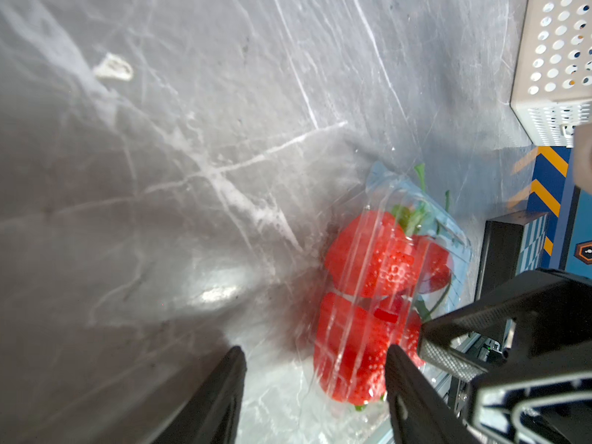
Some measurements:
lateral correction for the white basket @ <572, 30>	right
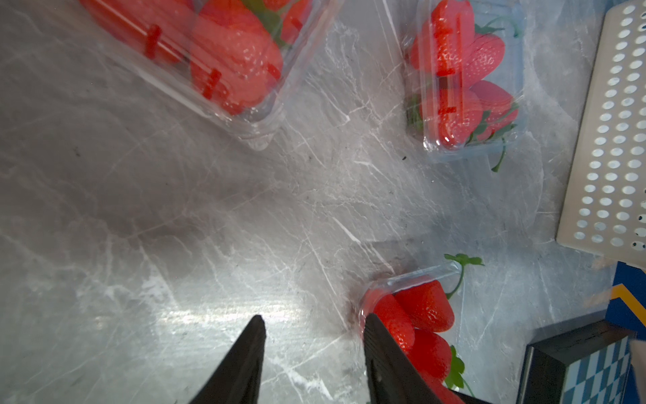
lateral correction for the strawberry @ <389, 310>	right
